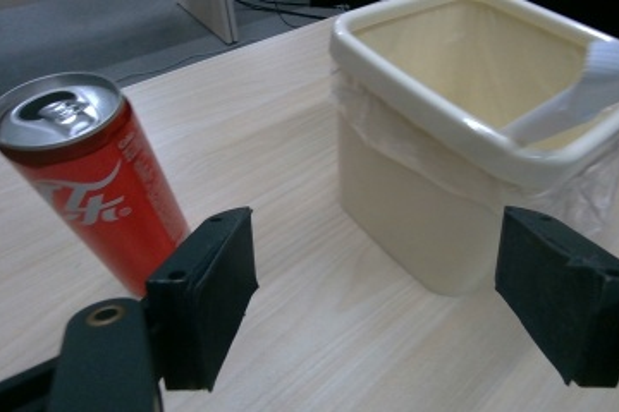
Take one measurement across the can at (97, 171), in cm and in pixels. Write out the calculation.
True size ≈ 5.6 cm
Endpoints: (56, 210), (142, 131)
Apparent size = √((142 - 56)² + (210 - 131)²) = 117 px
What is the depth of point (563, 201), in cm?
20.5
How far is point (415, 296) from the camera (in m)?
0.281
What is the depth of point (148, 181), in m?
0.199
